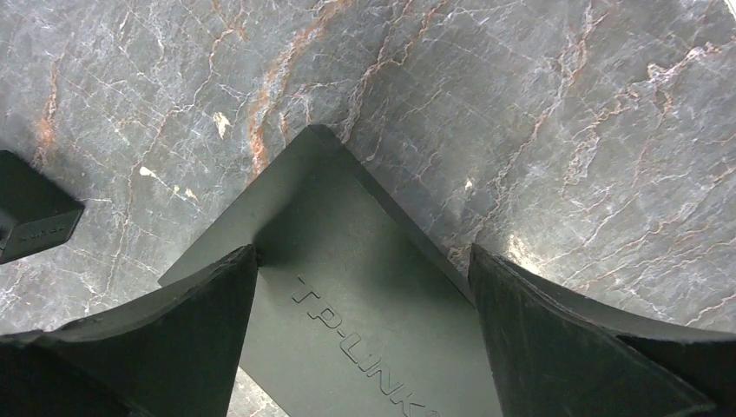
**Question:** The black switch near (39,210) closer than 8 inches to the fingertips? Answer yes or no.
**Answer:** yes

